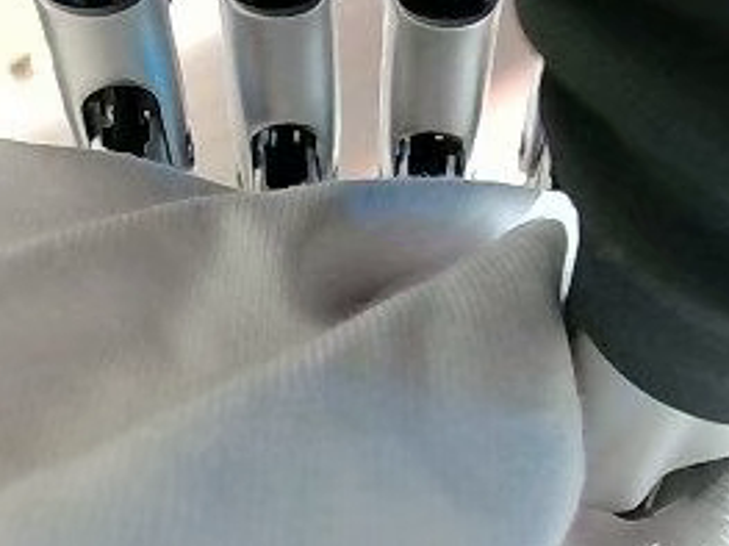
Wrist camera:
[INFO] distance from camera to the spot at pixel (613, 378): 7.7 centimetres.
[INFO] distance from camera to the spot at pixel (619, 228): 6.4 centimetres.
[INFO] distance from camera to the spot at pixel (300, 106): 12.8 centimetres.
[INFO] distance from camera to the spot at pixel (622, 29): 5.4 centimetres.
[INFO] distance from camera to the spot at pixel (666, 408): 7.7 centimetres.
